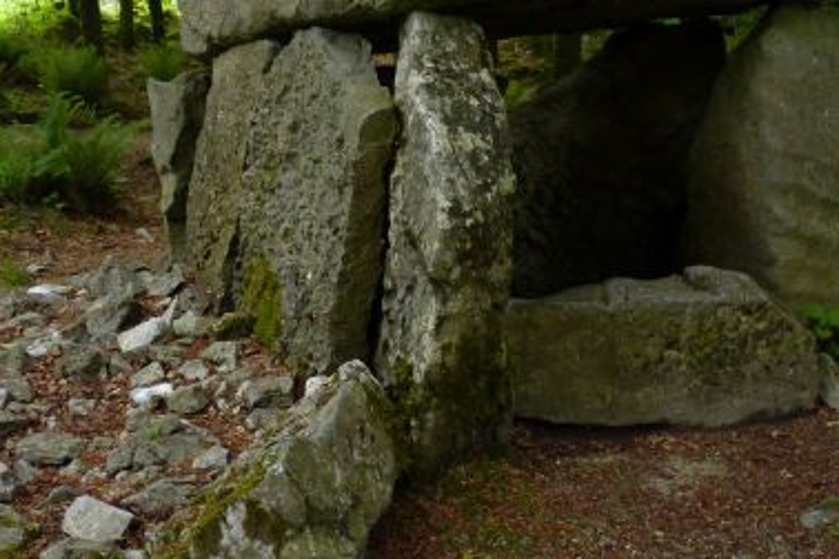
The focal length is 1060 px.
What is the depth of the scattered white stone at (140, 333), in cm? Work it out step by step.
Edges: (118, 349), (170, 321)
True size ≈ 25.3 cm
Apparent size = √((170 - 118)² + (349 - 321)²) = 59 px
Distance from the camera = focal length × true size / apparent size = 1060 × 25.3 / 59 = 454.5 cm
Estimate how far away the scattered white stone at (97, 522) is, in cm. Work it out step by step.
Edges: (64, 510), (126, 534)
True size ≈ 19.5 cm
Apparent size = √((126 - 64)² + (534 - 510)²) = 66 px
Distance from the camera = focal length × true size / apparent size = 1060 × 19.5 / 66 = 313.2 cm
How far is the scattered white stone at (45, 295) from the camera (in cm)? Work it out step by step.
Edges: (24, 292), (71, 292)
True size ≈ 23.9 cm
Apparent size = 71 - 24 = 47 px
Distance from the camera = focal length × true size / apparent size = 1060 × 23.9 / 47 = 539.0 cm
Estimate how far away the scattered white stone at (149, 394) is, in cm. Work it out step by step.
Edges: (130, 399), (174, 389)
True size ≈ 17.1 cm
Apparent size = √((174 - 130)² + (399 - 389)²) = 45 px
Distance from the camera = focal length × true size / apparent size = 1060 × 17.1 / 45 = 402.8 cm
